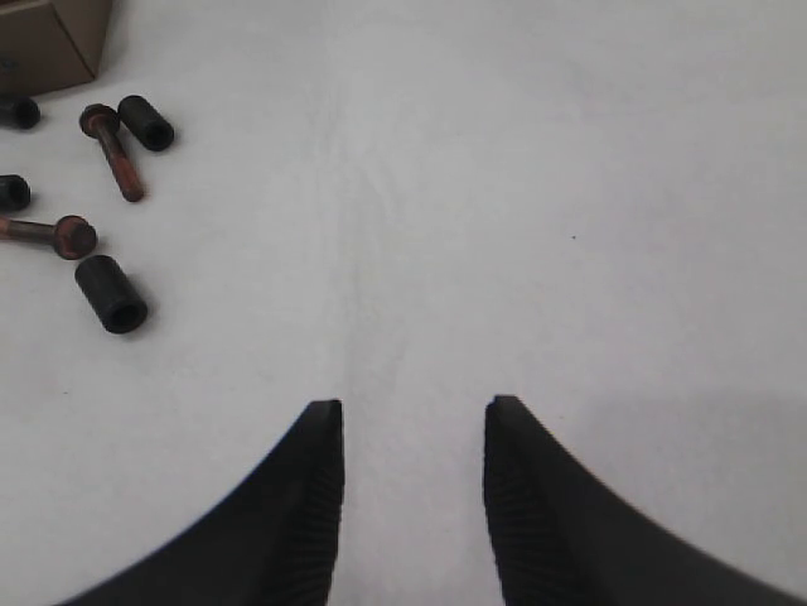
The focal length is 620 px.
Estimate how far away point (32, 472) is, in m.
0.225
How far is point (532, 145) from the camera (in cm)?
30.3
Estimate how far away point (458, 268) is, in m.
0.259
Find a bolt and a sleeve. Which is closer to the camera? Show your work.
Bolt: at (111, 152), depth: about 32.4 cm
Sleeve: at (111, 294), depth: about 25.1 cm
Depths: 25.1 < 32.4
Answer: sleeve
